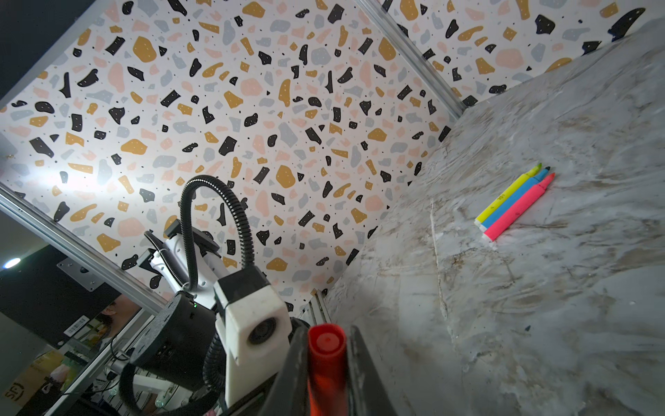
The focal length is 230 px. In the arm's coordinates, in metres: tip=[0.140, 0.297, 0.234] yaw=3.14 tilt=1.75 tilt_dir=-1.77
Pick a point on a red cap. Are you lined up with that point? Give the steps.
Red cap: at (326, 337)
Spot straight below the gripper: (324, 339)
Error right in the picture ≈ 0.004 m
Error up in the picture ≈ -0.005 m
Picture right, in the arm's axes = (cos(yaw), sin(yaw)) = (cos(3.14), sin(3.14)) = (-1.000, 0.002)
Picture up, in the arm's axes = (-sin(yaw), cos(yaw)) = (-0.002, -1.000)
Move = error right · picture right + error up · picture up = 0.004 · (-1.000, 0.002) + (-0.005) · (-0.002, -1.000) = (-0.004, 0.005) m
New position = tip + move = (0.140, 0.297) + (-0.004, 0.005) = (0.136, 0.302) m
Length of the move = √((-0.004)² + 0.005²) = 0.006 m
Lined up (within 0.02 m)? 0.006 < 0.02, so yes
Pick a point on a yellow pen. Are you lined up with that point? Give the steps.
Yellow pen: at (532, 172)
Spot straight below the gripper: (324, 339)
Error right in the picture ≈ 0.247 m
Error up in the picture ≈ 0.268 m
Picture right, in the arm's axes = (cos(yaw), sin(yaw)) = (cos(3.14), sin(3.14)) = (-1.000, 0.002)
Picture up, in the arm's axes = (-sin(yaw), cos(yaw)) = (-0.002, -1.000)
Move = error right · picture right + error up · picture up = 0.247 · (-1.000, 0.002) + 0.268 · (-0.002, -1.000) = (-0.248, -0.268) m
New position = tip + move = (0.140, 0.297) + (-0.248, -0.268) = (-0.108, 0.029) m
Length of the move = √((-0.248)² + (-0.268)²) = 0.365 m
Lined up (within 0.02 m)? 0.365 ≥ 0.02, so no
